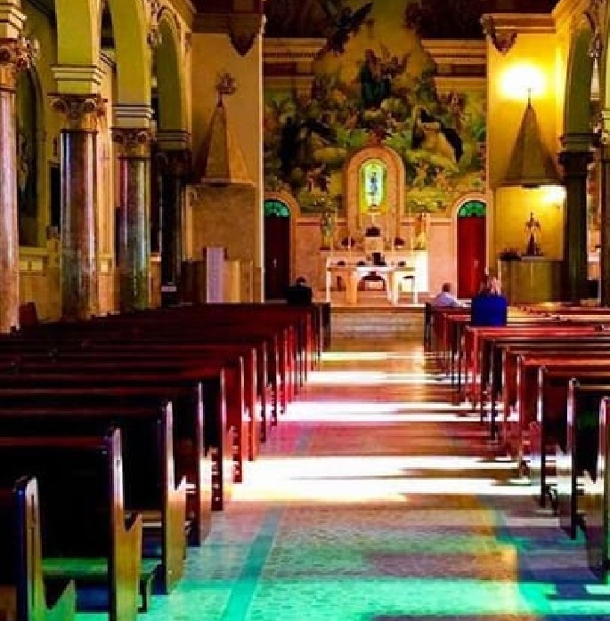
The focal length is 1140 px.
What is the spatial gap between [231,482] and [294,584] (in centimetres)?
250

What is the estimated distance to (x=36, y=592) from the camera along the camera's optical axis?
3.69 m

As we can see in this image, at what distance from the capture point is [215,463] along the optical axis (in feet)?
25.0

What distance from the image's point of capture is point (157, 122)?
2595cm

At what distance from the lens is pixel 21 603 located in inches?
141

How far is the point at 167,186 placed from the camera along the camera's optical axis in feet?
78.9

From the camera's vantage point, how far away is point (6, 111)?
12804 millimetres

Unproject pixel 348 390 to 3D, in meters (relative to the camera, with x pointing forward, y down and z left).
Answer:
(14.77, 1.03, -0.57)

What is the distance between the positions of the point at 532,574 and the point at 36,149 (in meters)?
21.0

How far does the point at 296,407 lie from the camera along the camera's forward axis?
13090 millimetres

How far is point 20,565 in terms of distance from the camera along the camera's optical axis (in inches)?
142

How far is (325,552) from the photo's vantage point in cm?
644

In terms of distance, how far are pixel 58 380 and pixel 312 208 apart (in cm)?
2871

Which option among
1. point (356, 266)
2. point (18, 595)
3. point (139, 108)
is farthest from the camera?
point (356, 266)

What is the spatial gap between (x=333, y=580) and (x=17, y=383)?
2.60 meters

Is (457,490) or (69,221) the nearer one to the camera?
(457,490)

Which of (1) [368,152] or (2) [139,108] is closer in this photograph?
(2) [139,108]

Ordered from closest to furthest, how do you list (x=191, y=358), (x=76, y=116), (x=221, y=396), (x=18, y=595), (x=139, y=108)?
(x=18, y=595) → (x=221, y=396) → (x=191, y=358) → (x=76, y=116) → (x=139, y=108)

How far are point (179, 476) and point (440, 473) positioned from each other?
9.58 ft

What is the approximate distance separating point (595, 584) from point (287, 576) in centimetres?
158

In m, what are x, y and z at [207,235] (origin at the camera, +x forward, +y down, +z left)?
(24.87, -1.64, 2.12)

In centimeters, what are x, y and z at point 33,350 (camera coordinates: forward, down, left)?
(963, 33, 225)

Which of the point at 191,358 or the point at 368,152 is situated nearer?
the point at 191,358
